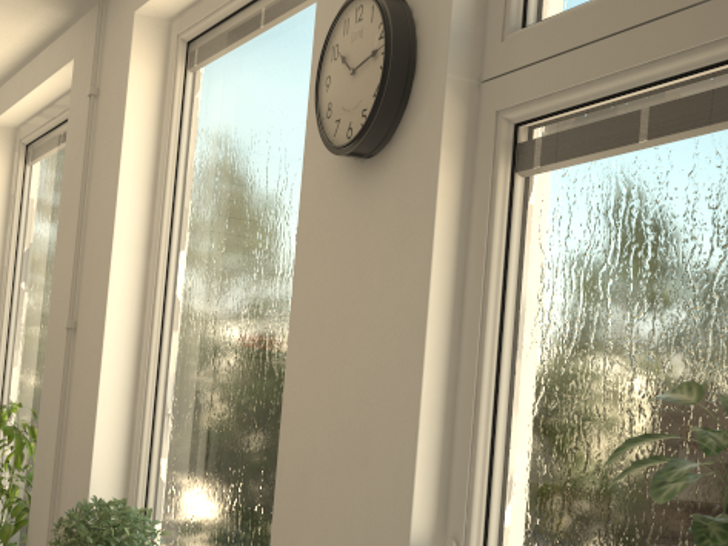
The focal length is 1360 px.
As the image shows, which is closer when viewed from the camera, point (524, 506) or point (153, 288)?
point (524, 506)

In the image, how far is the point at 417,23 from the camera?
2.91 meters

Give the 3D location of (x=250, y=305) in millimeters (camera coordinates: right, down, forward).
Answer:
(-333, 96, 4008)

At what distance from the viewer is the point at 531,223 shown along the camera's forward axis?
263cm

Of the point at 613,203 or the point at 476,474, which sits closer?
the point at 613,203

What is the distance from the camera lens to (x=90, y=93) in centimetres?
510

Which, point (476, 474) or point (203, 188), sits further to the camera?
point (203, 188)

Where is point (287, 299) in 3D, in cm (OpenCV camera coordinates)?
(-21, 7, 377)

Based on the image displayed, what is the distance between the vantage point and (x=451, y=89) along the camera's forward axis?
2773mm

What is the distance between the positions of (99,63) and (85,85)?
0.18 m

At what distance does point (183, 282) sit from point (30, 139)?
8.30 ft

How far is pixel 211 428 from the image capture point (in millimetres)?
4158

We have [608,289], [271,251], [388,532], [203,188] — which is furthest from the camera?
[203,188]

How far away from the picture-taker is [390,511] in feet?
8.98

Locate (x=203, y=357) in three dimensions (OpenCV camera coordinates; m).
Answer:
(-0.50, 0.27, 4.29)

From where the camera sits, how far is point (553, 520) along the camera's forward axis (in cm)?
244

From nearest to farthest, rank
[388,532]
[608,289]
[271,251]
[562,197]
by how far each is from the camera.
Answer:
[608,289] → [562,197] → [388,532] → [271,251]

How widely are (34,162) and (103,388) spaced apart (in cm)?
233

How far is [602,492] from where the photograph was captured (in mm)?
2325

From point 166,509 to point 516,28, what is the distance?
90.5 inches

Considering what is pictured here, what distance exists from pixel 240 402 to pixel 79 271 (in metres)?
1.34

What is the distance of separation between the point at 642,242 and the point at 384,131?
0.78 meters

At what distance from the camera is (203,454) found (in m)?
4.19
